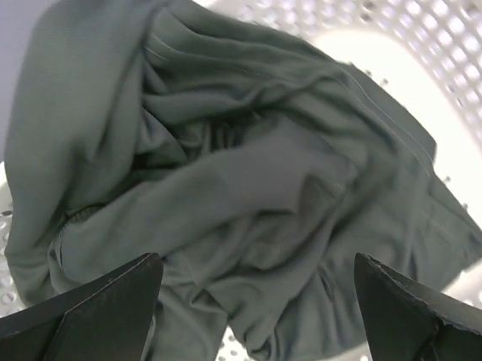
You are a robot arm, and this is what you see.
[request] On screen, is the crumpled dark grey cloth t-shirt at 252,170 positioned down or up compared with the white perforated basket at 473,102?
[reply] down
[request] In which horizontal direction in the image should the gripper be moved to line up with the white perforated basket at 473,102?
[reply] right
[request] So in this shot, is the white perforated basket at 473,102 right or left of the crumpled dark grey cloth t-shirt at 252,170?
[reply] right
